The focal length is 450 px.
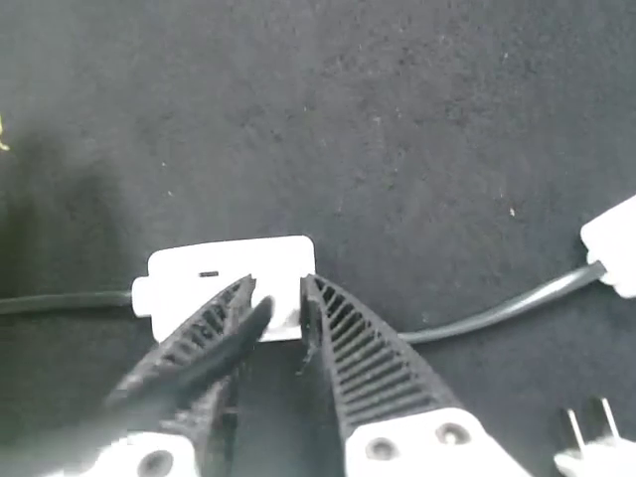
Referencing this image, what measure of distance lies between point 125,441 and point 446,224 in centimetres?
12.4

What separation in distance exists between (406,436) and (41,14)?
19.9 centimetres

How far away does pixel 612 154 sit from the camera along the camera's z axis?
6.79 inches

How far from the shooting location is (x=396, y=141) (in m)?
0.167

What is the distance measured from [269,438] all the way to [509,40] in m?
0.177

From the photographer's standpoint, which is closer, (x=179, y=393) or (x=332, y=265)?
(x=179, y=393)

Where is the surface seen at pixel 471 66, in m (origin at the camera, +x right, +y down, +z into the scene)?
(0.057, -0.068, 0.176)

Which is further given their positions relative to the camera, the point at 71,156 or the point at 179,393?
the point at 71,156

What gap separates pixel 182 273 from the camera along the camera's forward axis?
0.141 m

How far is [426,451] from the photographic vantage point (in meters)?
0.076

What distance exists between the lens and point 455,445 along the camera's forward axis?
79 millimetres

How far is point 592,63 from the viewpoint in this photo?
17.9cm

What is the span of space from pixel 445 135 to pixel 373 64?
0.039m

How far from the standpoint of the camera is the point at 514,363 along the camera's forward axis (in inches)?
6.21

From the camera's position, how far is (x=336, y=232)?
0.525 feet

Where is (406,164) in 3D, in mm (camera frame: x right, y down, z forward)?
(30, -28, 166)

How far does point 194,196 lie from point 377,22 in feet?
0.320

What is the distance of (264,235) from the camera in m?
0.161

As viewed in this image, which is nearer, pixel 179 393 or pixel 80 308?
pixel 179 393

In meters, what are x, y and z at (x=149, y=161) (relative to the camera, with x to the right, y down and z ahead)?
(-0.064, -0.028, 0.164)
